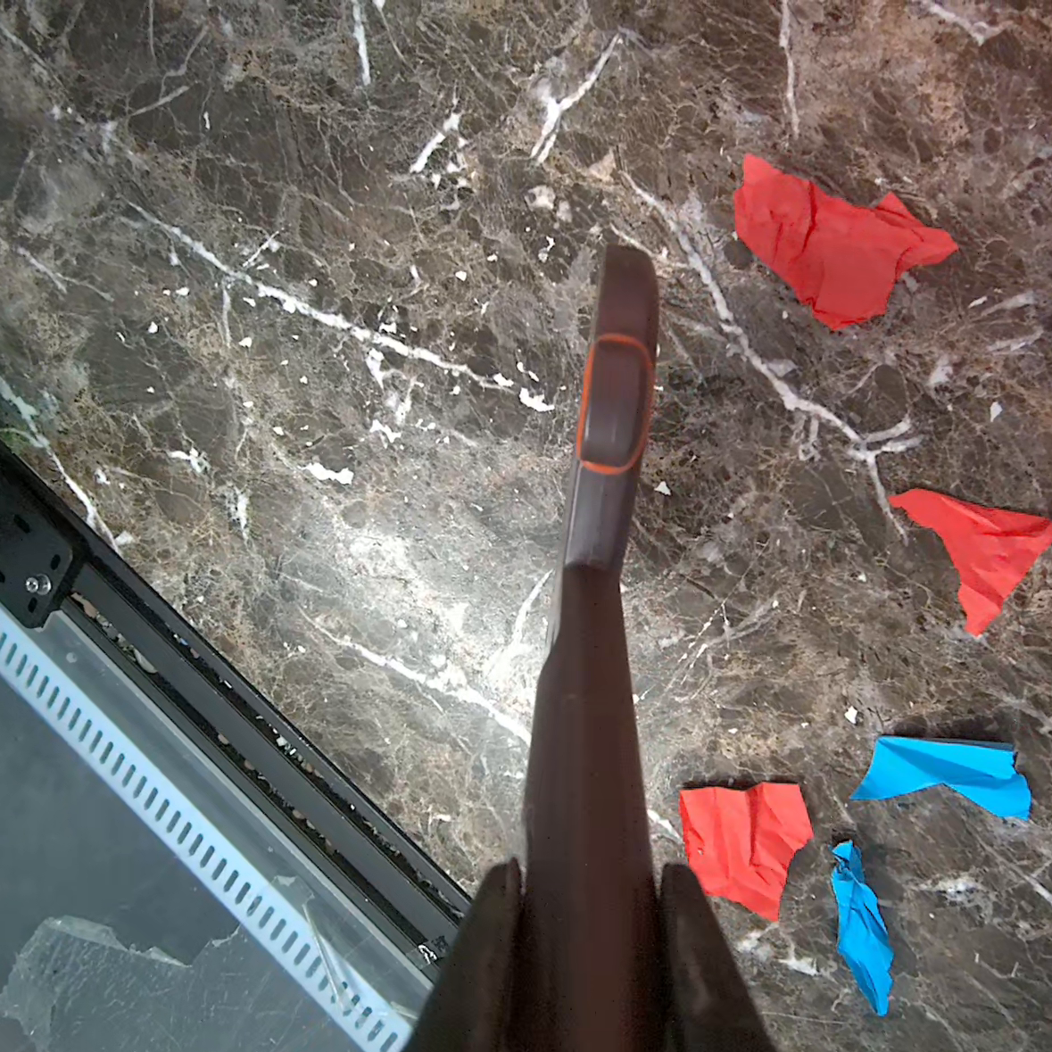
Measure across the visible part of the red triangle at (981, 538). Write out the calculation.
Actual size ≈ 6.0 cm
Endpoints: (930, 491), (1023, 578)
Size in the image = √((1023 − 930)² + (578 − 491)²) = 127 px
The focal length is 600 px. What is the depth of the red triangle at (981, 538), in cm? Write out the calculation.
Distance from the camera = focal length × actual size ÷ size in the image = 600 × 6.0 ÷ 127 = 28.3 cm
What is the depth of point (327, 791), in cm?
38.8
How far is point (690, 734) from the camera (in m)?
0.335
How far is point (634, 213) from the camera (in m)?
0.321
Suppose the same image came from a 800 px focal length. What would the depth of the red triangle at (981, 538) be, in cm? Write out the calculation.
Distance from the camera = focal length × actual size ÷ size in the image = 800 × 6.0 ÷ 127 = 37.8 cm
